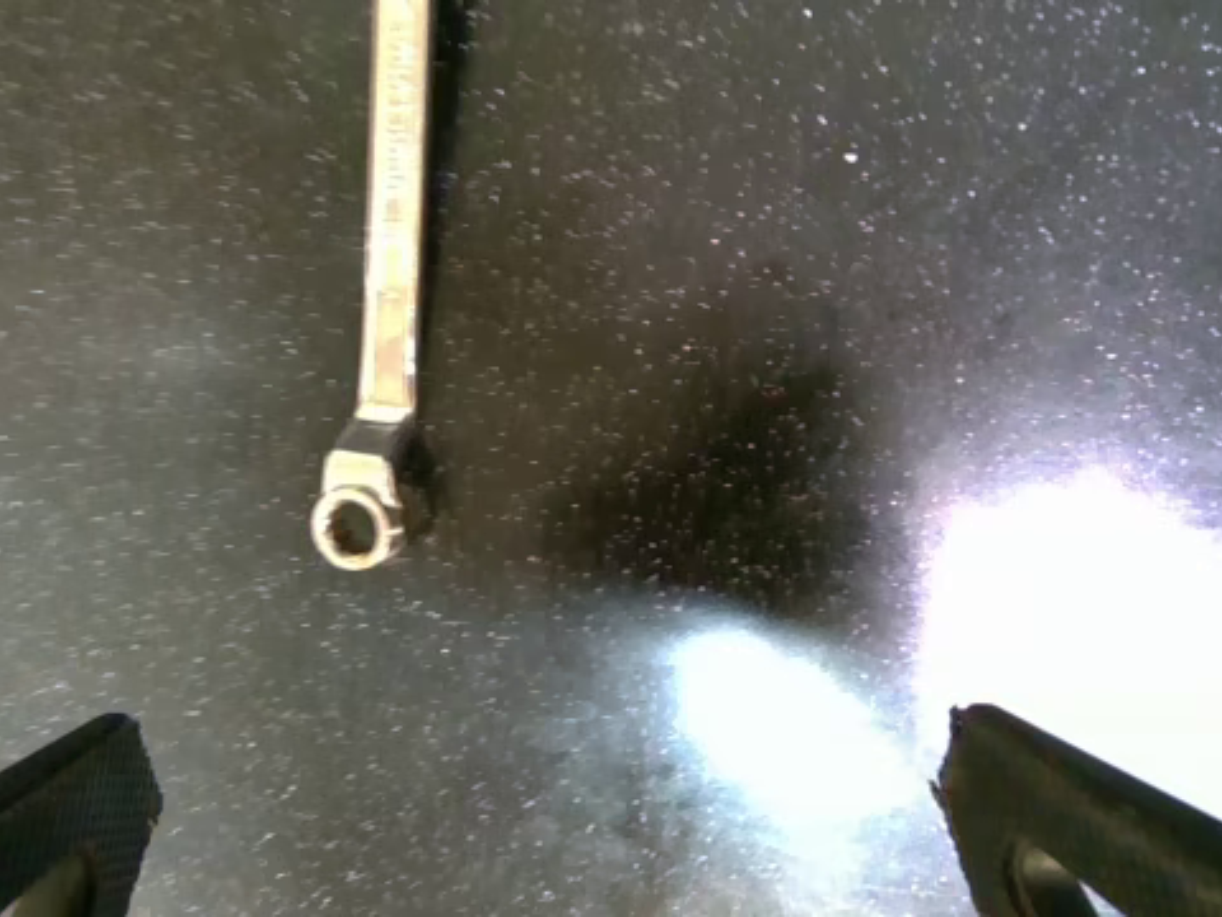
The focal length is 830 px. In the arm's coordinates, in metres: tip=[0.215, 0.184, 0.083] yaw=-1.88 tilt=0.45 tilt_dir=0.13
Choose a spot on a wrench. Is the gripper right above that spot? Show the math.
Wrench: pixel (395, 230)
Spot straight below the gripper: (625, 613)
Gap right in the image ≈ -0.047 m
Gap up in the image ≈ 0.077 m
Image right, in the arm's axes = (cos(yaw), sin(yaw)) = (cos(-1.88), sin(-1.88)) = (-0.304, -0.953)
Image up, in the arm's axes = (-sin(yaw), cos(yaw)) = (0.953, -0.304)
Move = gap right * image right + gap up * image up = -0.047 * (-0.304, -0.953) + 0.077 * (0.953, -0.304) = (0.088, 0.021) m
New position = tip + move = (0.215, 0.184) + (0.088, 0.021) = (0.303, 0.205) m
Length of the move = sqrt(0.088^2 + 0.021^2) = 0.090 m
Lined up (within 0.02 m)? 0.090 >= 0.02, so no
